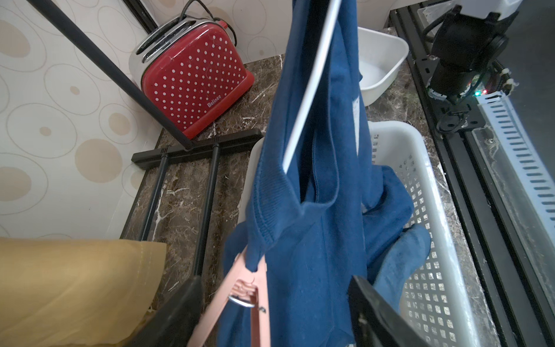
Prompt: I'm checking: the spot at pixel column 353, row 249 further than 0.09 meters from the camera? (Y/N)
Response: Y

Prompt: Ranking the pinkish clothespin at column 240, row 291 and the red toaster at column 194, row 79 by distance from the camera, which comes out farther?
Response: The red toaster

Prompt: Okay, the spot at pixel column 96, row 80 versus the spot at pixel column 493, row 115: which one's closer to the camera?
Response: The spot at pixel column 493, row 115

Prompt: Does the spot at pixel column 103, row 215 lie beyond 1 meter of the camera? (Y/N)
Response: N

